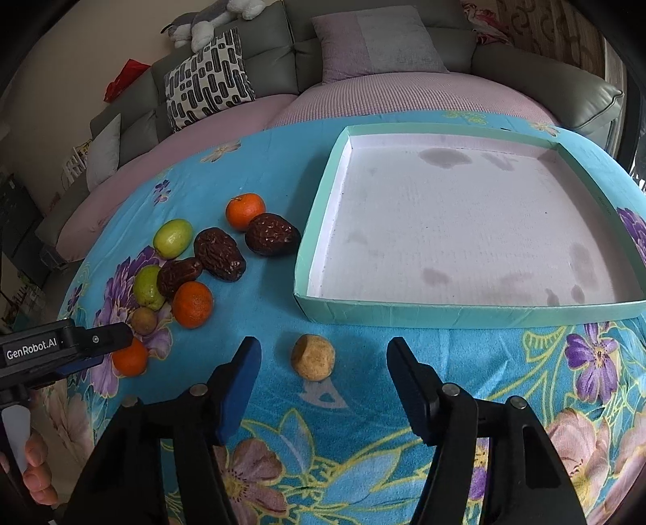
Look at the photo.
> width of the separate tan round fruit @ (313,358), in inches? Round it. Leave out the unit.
1
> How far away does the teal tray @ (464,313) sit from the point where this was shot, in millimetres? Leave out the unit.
107
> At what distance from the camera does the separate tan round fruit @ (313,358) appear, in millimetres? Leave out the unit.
121
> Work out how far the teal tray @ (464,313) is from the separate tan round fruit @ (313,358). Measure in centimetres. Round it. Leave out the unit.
8
